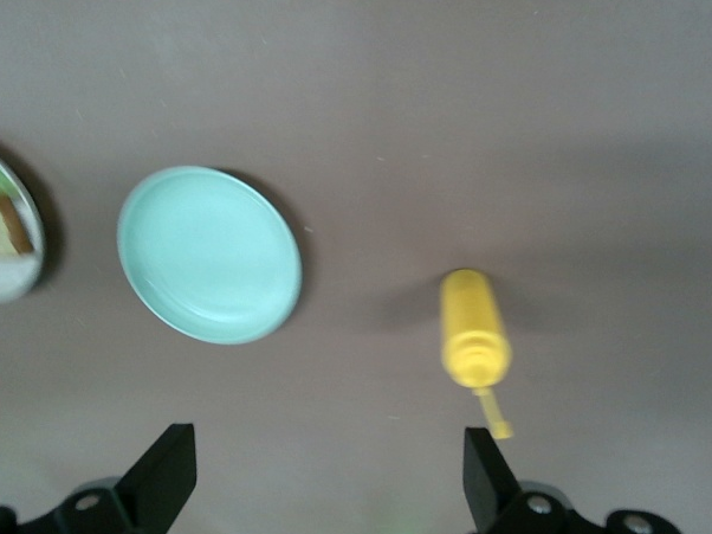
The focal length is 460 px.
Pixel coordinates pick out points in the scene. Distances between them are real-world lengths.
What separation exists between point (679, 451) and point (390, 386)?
340 mm

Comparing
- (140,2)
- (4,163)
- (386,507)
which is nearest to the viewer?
(140,2)

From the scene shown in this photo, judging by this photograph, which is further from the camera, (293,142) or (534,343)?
(534,343)

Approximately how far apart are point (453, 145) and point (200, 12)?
0.261 meters

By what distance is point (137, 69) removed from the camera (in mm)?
447

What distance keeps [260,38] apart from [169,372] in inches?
16.27

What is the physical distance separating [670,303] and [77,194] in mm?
638

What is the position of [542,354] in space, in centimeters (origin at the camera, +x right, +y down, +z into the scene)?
(20.3, 9.6, 49.4)

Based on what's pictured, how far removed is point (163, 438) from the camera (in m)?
0.137

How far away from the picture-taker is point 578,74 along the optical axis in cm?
38.7

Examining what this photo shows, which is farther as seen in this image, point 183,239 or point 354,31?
point 183,239

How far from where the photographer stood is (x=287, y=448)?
0.608 m

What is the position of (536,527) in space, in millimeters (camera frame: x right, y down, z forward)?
(38, 55, 95)

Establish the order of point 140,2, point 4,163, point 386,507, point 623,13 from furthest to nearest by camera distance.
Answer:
point 386,507 → point 4,163 → point 140,2 → point 623,13

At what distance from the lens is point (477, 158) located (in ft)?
1.401

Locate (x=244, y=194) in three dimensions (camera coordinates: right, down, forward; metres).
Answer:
(-0.113, -0.073, 0.466)

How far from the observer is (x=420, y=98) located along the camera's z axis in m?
0.416

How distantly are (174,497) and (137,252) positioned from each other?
42.7 cm

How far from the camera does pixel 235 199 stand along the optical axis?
47.3 cm

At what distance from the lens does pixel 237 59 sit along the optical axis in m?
0.428

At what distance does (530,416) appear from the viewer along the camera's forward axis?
528mm

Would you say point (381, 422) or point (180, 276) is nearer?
point (180, 276)

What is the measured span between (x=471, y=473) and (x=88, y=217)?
1.722 ft
